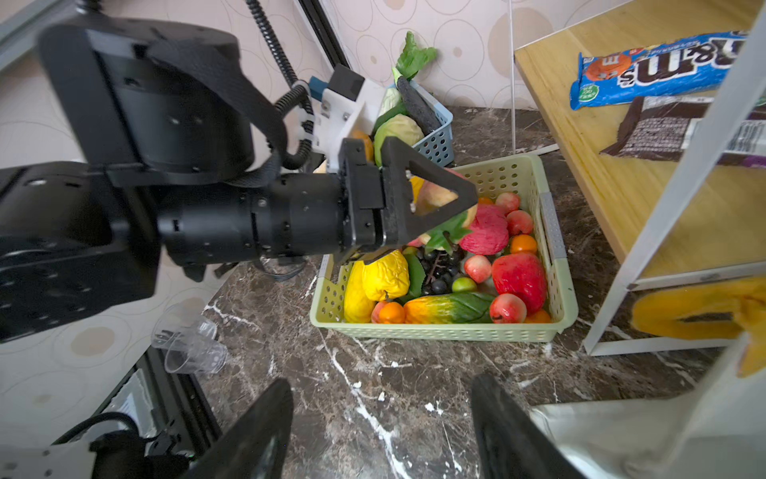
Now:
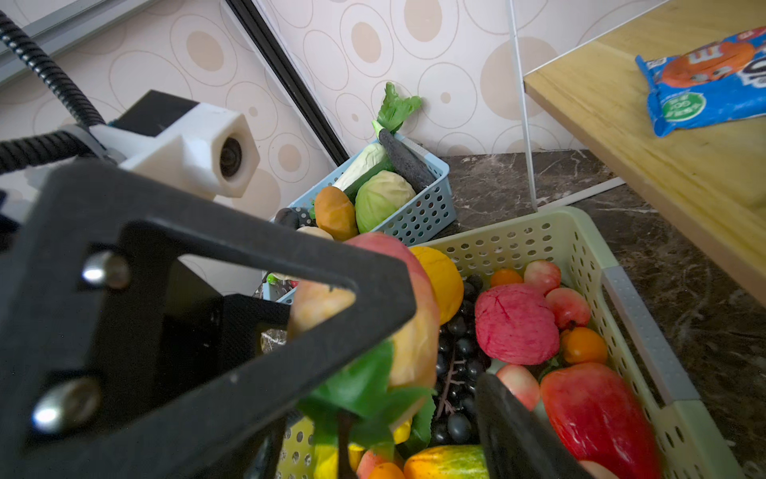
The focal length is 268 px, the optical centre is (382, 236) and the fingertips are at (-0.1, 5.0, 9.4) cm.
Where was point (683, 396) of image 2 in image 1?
[558, 257]
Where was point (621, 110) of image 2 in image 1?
[563, 89]
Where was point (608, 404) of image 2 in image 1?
[526, 269]
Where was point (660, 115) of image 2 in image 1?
[576, 96]
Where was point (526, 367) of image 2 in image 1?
[485, 256]
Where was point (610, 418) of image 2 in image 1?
[525, 275]
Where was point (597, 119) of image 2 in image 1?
[549, 94]
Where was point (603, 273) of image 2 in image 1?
[539, 197]
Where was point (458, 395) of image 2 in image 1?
[440, 273]
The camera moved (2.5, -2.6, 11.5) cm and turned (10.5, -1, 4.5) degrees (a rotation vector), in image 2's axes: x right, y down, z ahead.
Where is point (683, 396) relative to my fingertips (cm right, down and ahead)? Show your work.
Match in image 1: (558, 257)
Lens distortion: small
Corrected for the turn = (558, 257) rotated by (-10.5, 1, -4.5) degrees = (573, 293)
Parallax in x = 573 - 683 = -110 px
Pixels from centre = 573 - 382 = 191 px
Depth = (focal length * move right - pixels from centre * move ahead) / parallax = (268 * 2.5 - 191 * 11.5) / (-110) = (670 - 2196.5) / (-110) = -1526.5 / (-110) = 13.9 cm
Right of the camera ~ 15.7 cm
Down from the camera ~ 7.8 cm
From the fingertips = (right, down, depth) - fingertips = (15.7, 7.8, 13.9) - (-0.1, 5.0, 9.4) = (15.8, 2.8, 4.5) cm
Would closing now pinch that exact spot? no
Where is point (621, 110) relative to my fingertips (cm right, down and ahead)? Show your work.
Match in image 1: (563, 89)
Lens distortion: small
Corrected for the turn = (563, 89) rotated by (-10.5, 1, -4.5) degrees = (545, 134)
Parallax in x = 545 - 621 = -76 px
Pixels from centre = 545 - 382 = 163 px
Depth = (focal length * move right - pixels from centre * move ahead) / parallax = (268 * 2.5 - 163 * 11.5) / (-76) = (670 - 1874.5) / (-76) = -1204.5 / (-76) = 15.8 cm
Right of the camera ~ 14.2 cm
Down from the camera ~ -7.0 cm
From the fingertips = (right, down, depth) - fingertips = (14.2, -7.0, 15.8) - (-0.1, 5.0, 9.4) = (14.3, -12.0, 6.4) cm
Would closing now pinch that exact spot? no
